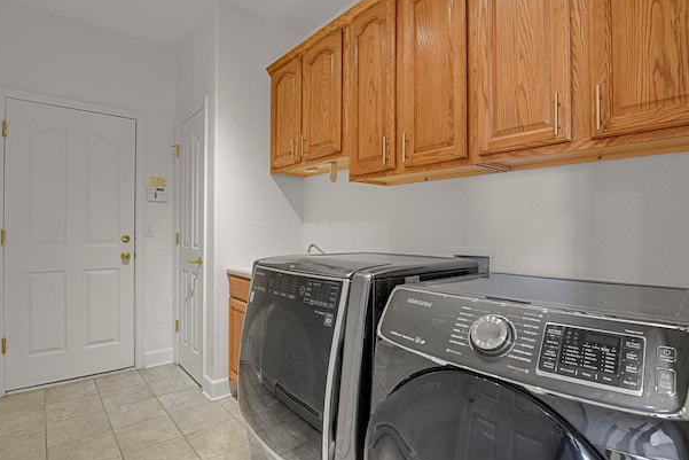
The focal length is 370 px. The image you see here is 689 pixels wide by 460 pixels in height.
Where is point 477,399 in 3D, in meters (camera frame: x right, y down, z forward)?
(0.28, 0.36, 0.77)

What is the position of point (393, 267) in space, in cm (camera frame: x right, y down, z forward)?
(17, 13, 126)

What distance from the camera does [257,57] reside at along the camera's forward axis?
2.74 meters

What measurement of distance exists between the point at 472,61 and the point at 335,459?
5.00 ft

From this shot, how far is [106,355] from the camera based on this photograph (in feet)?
9.51

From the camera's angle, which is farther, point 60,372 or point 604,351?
point 60,372

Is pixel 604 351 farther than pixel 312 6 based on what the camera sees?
No

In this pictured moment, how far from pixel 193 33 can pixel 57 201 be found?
1.64 meters

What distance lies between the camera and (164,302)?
3.17 m

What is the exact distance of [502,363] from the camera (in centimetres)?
76

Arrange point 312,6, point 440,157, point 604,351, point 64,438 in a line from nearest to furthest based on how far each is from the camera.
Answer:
1. point 604,351
2. point 440,157
3. point 64,438
4. point 312,6

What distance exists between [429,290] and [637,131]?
799 millimetres

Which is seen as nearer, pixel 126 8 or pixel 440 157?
pixel 440 157

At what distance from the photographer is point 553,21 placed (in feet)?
4.17

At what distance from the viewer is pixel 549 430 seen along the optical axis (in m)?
0.67

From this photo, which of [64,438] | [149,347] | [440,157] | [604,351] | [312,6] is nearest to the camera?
[604,351]

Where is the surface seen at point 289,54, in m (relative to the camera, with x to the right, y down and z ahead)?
(-0.37, -1.19, 2.52)

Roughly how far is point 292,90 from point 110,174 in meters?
1.64

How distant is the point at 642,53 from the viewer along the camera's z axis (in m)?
1.09

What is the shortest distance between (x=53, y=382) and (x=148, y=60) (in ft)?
8.61

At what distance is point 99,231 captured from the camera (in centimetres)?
287

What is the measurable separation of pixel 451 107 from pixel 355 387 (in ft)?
3.83

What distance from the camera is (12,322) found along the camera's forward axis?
8.33ft
